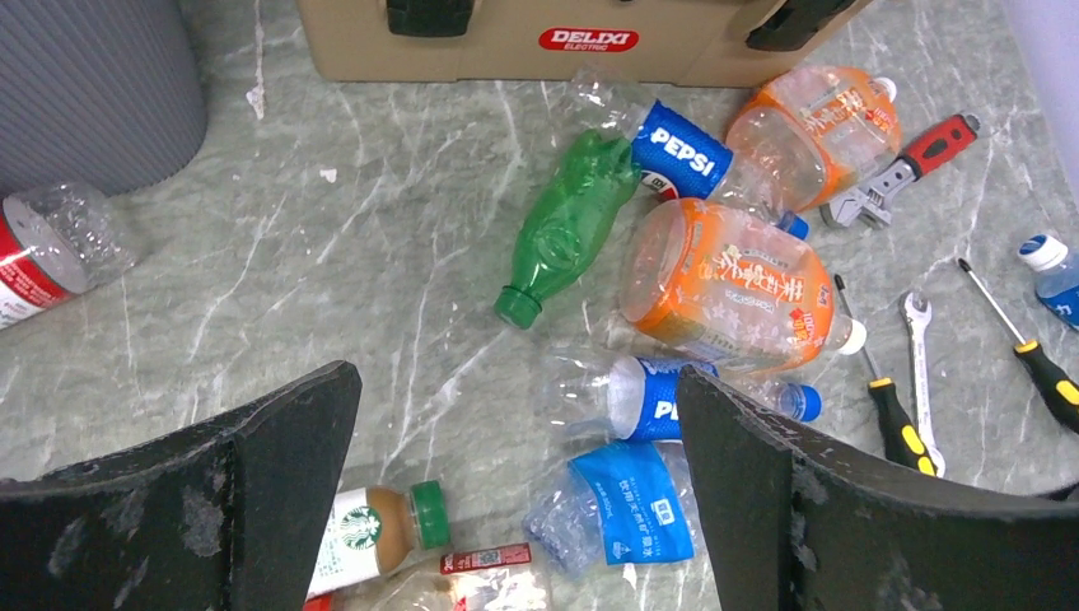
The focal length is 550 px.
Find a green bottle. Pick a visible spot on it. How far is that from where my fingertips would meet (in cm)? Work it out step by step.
Where the fingertips would meet: at (515, 373), depth ≈ 14.9 cm
Green bottle: at (589, 190), depth ≈ 39.6 cm
Ahead = object depth - fingertip depth = 39.6 - 14.9 = 24.7 cm
Right of the fingertips ≈ 4.3 cm
Down from the fingertips ≈ -10.3 cm
Straight-line distance = sqrt(ahead^2 + right^2 + down^2) = sqrt(24.7^2 + 4.3^2 + (-10.3)^2) = 27.1 cm
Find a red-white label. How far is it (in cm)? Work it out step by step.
Pixel: (564, 38)
Opposite edges: (538, 40), (638, 40)
Span in pixels = 638 - 538 = 100 px
True span ≈ 7.8 cm
Distance from the camera = focal length * true span / span in pixels = 550 * 7.8 / 100 = 42.9 cm
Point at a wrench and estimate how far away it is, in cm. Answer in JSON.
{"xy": [915, 304], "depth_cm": 51.3}
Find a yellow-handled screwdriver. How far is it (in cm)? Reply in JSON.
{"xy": [1054, 385], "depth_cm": 51.1}
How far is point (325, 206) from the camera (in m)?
0.401
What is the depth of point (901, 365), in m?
0.494
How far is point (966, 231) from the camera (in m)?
0.554
